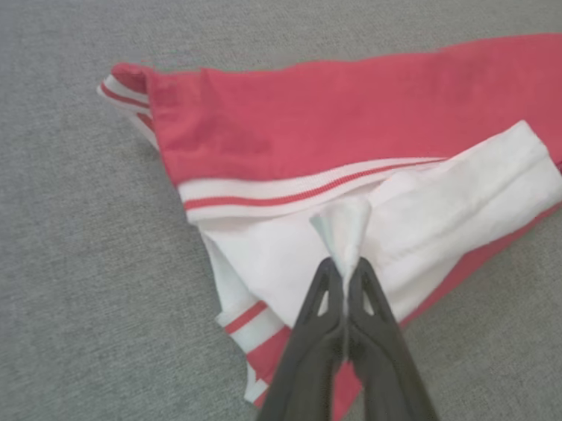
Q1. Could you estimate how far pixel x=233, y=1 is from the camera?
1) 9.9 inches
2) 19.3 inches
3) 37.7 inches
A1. 1)

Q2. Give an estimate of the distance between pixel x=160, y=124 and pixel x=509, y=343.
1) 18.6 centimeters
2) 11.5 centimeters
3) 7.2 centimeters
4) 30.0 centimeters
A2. 1)

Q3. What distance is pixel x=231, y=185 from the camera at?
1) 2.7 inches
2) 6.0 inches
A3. 2)

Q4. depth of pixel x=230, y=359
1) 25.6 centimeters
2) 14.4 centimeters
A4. 2)

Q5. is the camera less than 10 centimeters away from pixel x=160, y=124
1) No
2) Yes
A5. 1)

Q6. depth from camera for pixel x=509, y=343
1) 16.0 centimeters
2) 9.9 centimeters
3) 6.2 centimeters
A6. 1)

